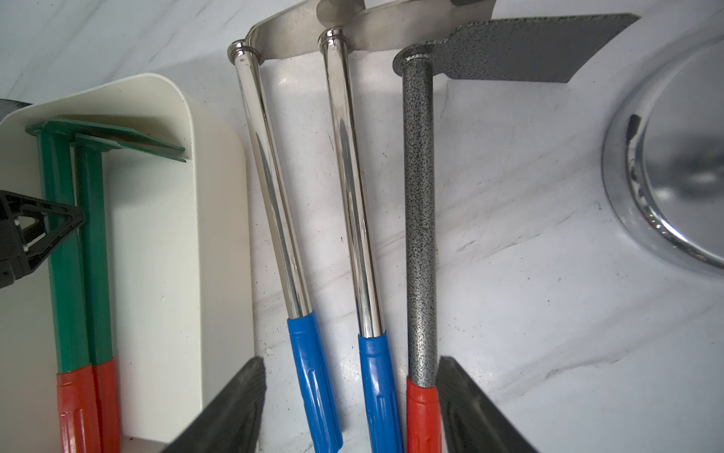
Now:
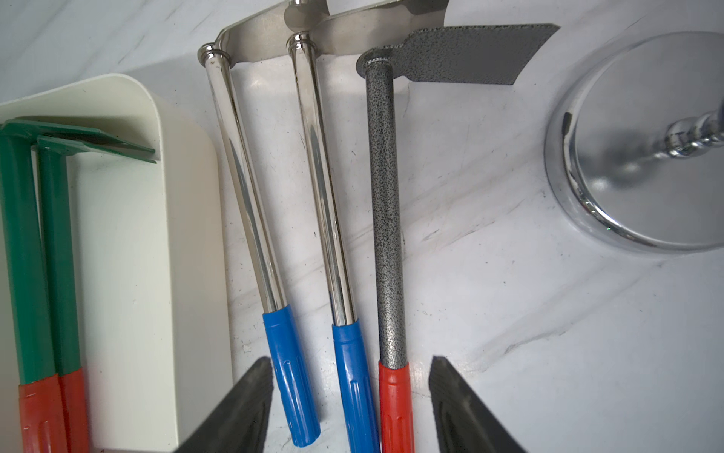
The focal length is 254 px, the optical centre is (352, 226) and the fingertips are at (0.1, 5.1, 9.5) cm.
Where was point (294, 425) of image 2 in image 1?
[317, 433]
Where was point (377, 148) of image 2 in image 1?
[414, 152]
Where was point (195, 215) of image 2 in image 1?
[223, 216]
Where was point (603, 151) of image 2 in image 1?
[672, 158]
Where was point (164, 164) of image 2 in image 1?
[195, 163]
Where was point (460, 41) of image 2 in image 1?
[514, 35]
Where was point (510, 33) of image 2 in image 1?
[576, 25]
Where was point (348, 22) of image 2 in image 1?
[384, 16]
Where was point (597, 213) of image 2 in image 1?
[663, 228]
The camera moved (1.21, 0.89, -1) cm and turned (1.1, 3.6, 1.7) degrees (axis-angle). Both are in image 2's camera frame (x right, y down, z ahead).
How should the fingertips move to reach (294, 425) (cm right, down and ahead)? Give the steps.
Match in image 1: (317, 433)
Lens distortion: small
Corrected for the turn = (317, 433) rotated by (-1.1, -3.6, -1.7) degrees = (306, 445)
Shift in y = 445 - 425 = 20 px
Pixels from centre = 445 - 226 = 219 px
Depth = (focal length × move down - pixels from centre × move ahead) / shift = (254 × 0.89 - 219 × (-1)) / 20 = (226.06 - (-219)) / 20 = 445.06 / 20 = 22.3 cm
Right of the camera ≈ -5.1 cm
Down from the camera ≈ 16.3 cm
Offset = (right, down, depth) - fingertips = (-5.1, 16.3, 22.3) - (0.1, 5.1, 9.5) = (-5.2, 11.2, 12.8) cm
If I closed now, would that point be between the fingertips? no
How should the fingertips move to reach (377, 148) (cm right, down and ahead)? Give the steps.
Match in image 1: (414, 152)
Lens distortion: small
Corrected for the turn = (414, 152) rotated by (-1.1, -3.6, -1.7) degrees = (395, 157)
Shift in x = 395 - 377 = 18 px
Pixels from centre = 395 - 352 = 43 px
Depth = (focal length × move right - pixels from centre × move ahead) / shift = (254 × 1.21 - 43 × (-1)) / 18 = (307.34 - (-43)) / 18 = 350.34 / 18 = 19.5 cm
Right of the camera ≈ 1.9 cm
Down from the camera ≈ -5.6 cm
Offset = (right, down, depth) - fingertips = (1.9, -5.6, 19.5) - (0.1, 5.1, 9.5) = (1.8, -10.7, 10.0) cm
If I closed now, would that point be between the fingertips? no
